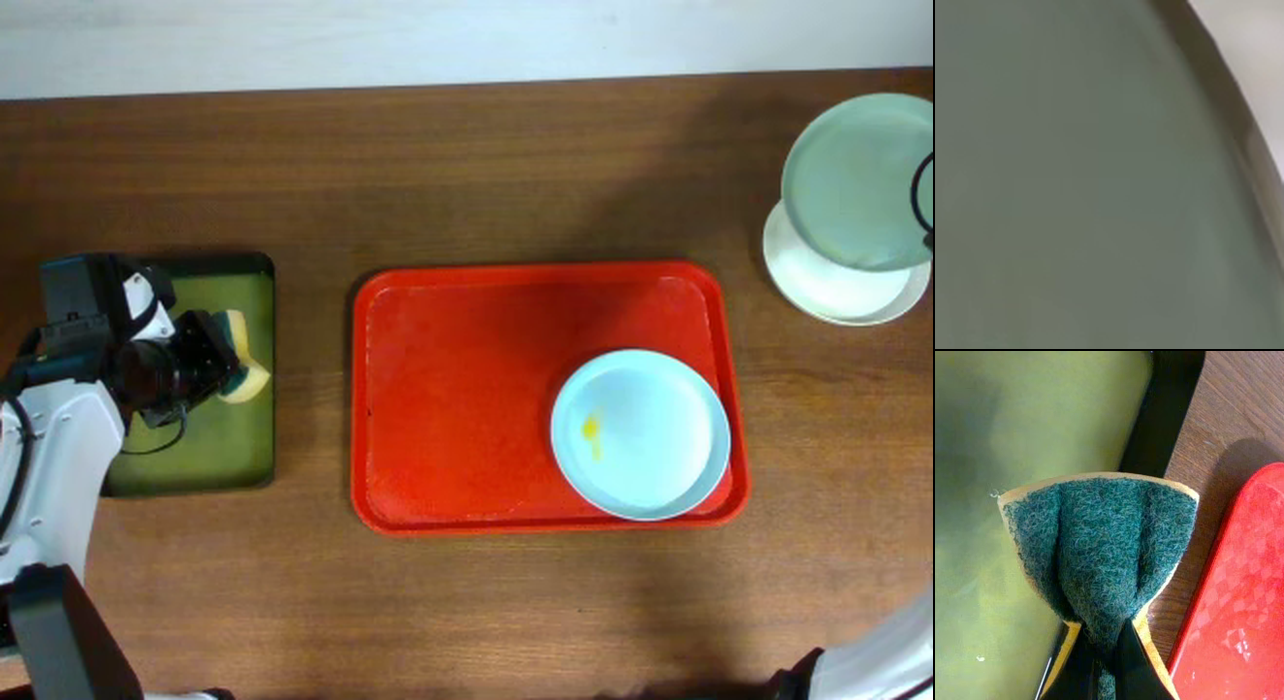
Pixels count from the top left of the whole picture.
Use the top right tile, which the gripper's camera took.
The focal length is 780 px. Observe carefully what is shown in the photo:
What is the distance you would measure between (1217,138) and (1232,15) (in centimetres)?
14.8

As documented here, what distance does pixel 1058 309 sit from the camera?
109 millimetres

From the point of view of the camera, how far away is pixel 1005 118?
102mm

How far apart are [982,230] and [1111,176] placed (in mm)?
23

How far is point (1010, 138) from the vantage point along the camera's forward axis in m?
0.10

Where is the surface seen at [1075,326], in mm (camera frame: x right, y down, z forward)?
(-4, 20, 109)

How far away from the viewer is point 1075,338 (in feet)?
0.36

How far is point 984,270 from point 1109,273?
0.065ft

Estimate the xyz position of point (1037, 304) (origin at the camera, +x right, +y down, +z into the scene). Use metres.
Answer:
(-0.009, 0.017, 0.111)

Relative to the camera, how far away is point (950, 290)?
11.9 centimetres

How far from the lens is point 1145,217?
0.10 meters

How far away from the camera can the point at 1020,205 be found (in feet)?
0.35

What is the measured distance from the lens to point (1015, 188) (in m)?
0.10

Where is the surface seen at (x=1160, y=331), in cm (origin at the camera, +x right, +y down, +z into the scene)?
(0.7, 2.0, 10.2)

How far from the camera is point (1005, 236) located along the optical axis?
0.359 feet

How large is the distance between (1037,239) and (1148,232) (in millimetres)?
17
